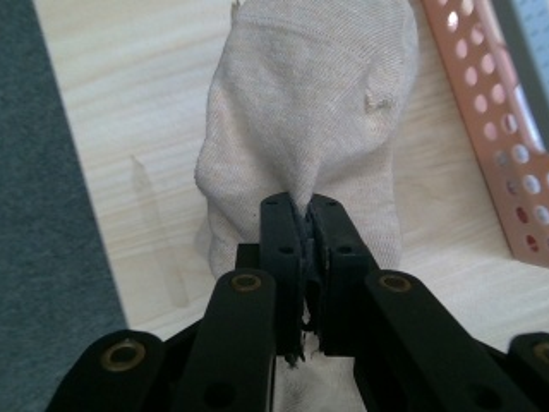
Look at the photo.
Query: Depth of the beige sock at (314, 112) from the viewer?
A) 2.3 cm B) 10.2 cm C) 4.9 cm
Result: B
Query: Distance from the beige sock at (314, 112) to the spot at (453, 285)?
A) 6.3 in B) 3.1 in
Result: A
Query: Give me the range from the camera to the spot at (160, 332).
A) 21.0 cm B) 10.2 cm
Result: A
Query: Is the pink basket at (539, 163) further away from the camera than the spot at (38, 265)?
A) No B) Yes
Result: A
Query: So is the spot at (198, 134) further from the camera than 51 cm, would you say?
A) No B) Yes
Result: A
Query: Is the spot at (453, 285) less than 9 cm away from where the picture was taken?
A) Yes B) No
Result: B
